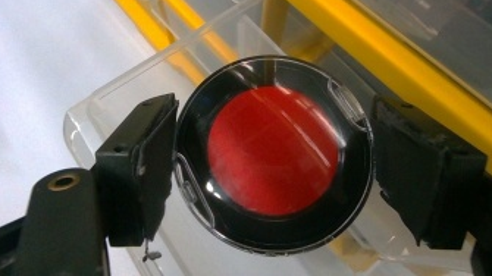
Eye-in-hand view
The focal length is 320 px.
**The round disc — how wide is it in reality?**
5 cm

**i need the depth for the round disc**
8 cm

